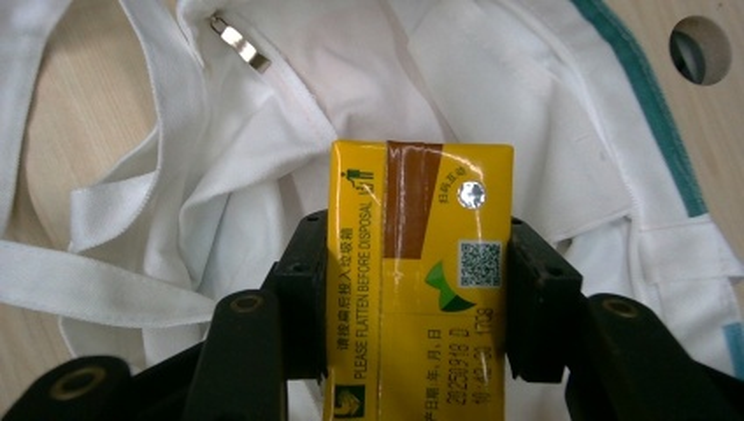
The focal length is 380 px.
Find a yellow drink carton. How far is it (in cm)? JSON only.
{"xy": [420, 206], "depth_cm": 6.9}
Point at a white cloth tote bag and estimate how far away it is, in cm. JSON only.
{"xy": [453, 71], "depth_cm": 19.5}
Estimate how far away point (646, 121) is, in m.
0.172
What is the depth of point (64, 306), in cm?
14.5
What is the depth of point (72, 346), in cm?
15.1
